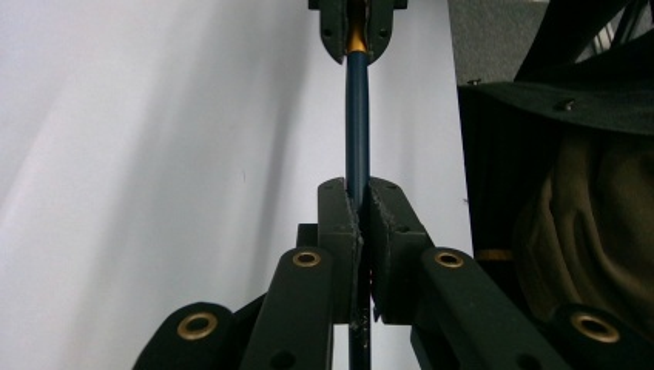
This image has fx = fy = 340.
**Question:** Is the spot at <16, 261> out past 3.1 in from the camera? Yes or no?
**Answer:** yes

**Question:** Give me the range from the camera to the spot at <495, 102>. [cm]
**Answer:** 34.0 cm

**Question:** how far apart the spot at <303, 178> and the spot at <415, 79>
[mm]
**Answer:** 113 mm

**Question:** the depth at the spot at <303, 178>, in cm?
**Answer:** 20.9 cm

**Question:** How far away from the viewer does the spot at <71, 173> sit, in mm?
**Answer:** 201 mm

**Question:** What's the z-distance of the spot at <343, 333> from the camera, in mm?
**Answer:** 176 mm

